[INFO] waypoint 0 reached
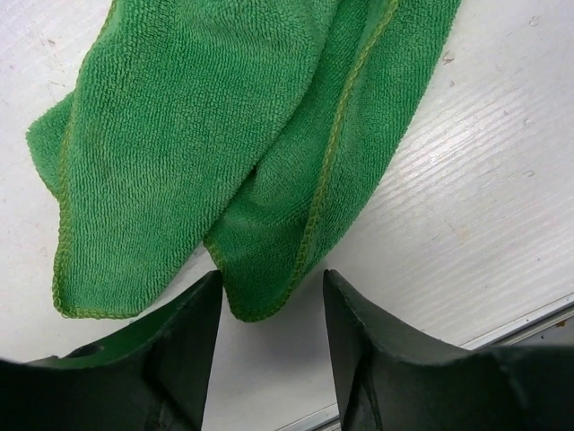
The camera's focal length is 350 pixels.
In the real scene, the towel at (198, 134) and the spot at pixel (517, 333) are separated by 16.0cm, point to point.
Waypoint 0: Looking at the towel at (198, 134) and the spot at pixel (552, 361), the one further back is the towel at (198, 134).
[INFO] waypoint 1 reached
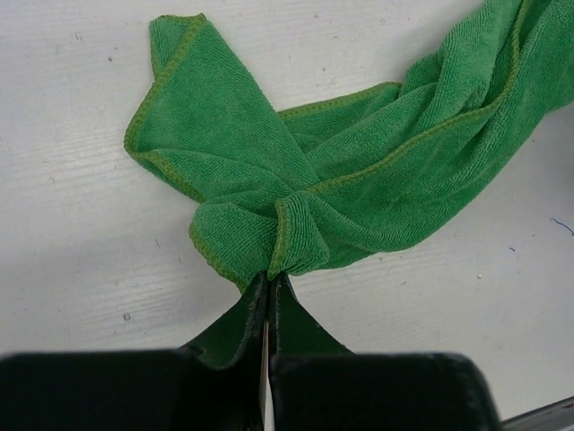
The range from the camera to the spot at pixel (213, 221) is 18.4cm.
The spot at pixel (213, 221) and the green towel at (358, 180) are 8.7cm apart.
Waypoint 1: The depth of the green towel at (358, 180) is 20.5cm.
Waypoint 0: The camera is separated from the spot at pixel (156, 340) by 7.9cm.
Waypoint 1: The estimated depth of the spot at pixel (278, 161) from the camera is 21.0cm.
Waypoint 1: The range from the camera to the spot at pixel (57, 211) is 18.9cm.
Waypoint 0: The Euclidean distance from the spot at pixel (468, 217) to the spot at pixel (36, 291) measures 19.8cm.
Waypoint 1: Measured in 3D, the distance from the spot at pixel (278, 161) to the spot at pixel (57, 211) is 12.5cm.
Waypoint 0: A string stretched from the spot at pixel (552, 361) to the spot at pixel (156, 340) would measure 7.3cm.
